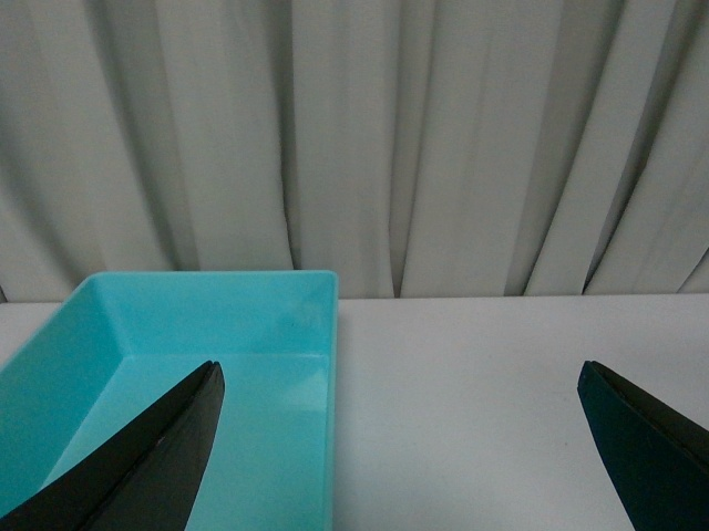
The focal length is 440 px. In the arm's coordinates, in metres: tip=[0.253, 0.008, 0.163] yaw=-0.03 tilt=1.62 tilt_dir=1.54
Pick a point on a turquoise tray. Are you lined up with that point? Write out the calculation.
Turquoise tray: at (332, 333)
Spot straight below the gripper: below the picture
Error right in the picture ≈ -0.021 m
Error up in the picture ≈ 0.209 m
Picture right, in the arm's axes = (cos(yaw), sin(yaw)) = (cos(-0.03), sin(-0.03)) = (1.000, -0.030)
Picture up, in the arm's axes = (-sin(yaw), cos(yaw)) = (0.030, 1.000)
Move = error right × picture right + error up × picture up = -0.021 × (1.000, -0.030) + 0.209 × (0.030, 1.000) = (-0.015, 0.210) m
Target = tip + move = (0.253, 0.008) + (-0.015, 0.210) = (0.238, 0.218) m
Distance to move = √((-0.015)² + 0.210²) = 0.211 m
Lined up (within 0.02 m)? 0.211 ≥ 0.02, so no
